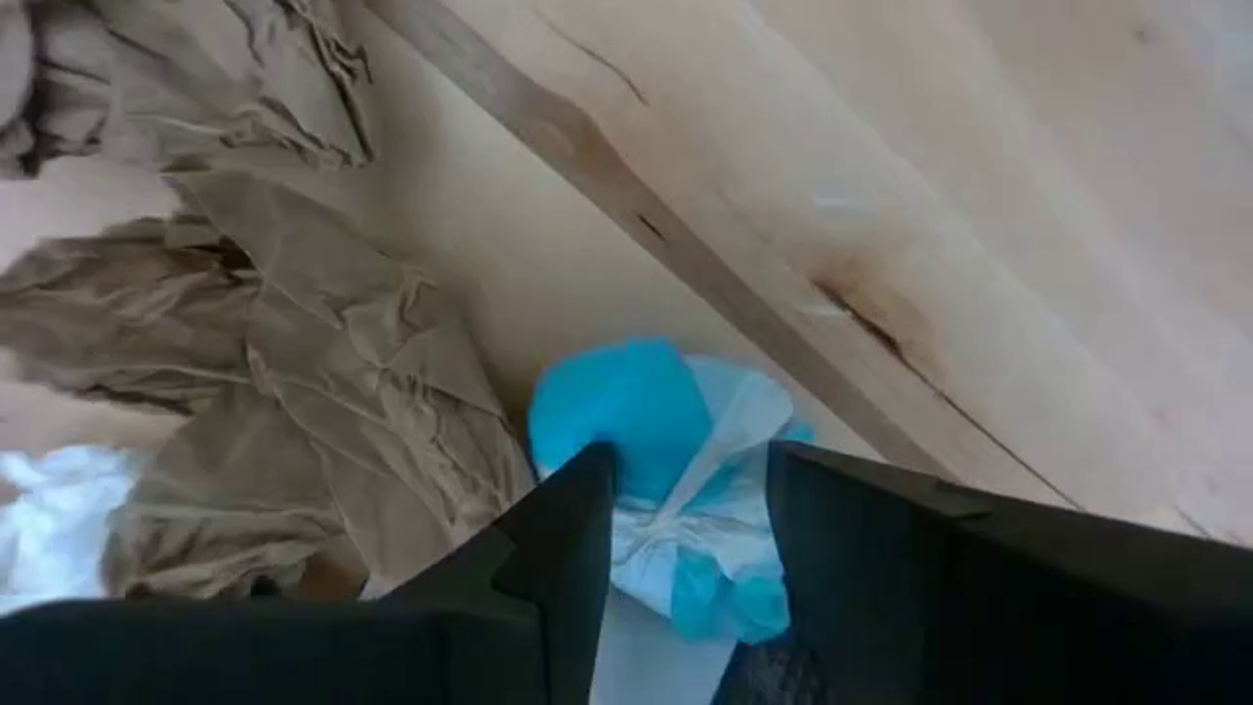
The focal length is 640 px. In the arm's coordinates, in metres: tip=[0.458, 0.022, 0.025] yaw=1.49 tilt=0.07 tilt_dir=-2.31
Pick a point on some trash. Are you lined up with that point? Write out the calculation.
Trash: at (690, 412)
Where the gripper would land: (690, 454)
Error right in the picture ≈ -0.001 m
Error up in the picture ≈ 0.007 m
Picture right, in the arm's axes = (cos(yaw), sin(yaw)) = (cos(1.49), sin(1.49)) = (0.081, 0.997)
Picture up, in the arm's axes = (-sin(yaw), cos(yaw)) = (-0.997, 0.081)
Move = error right * picture right + error up * picture up = -0.001 * (0.081, 0.997) + 0.007 * (-0.997, 0.081) = (-0.007, 0.000) m
Target = tip + move = (0.458, 0.022) + (-0.007, 0.000) = (0.451, 0.022) m
Length of the move = sqrt((-0.007)^2 + 0.000^2) = 0.007 m
Lined up (within 0.02 m)? 0.007 < 0.02, so yes
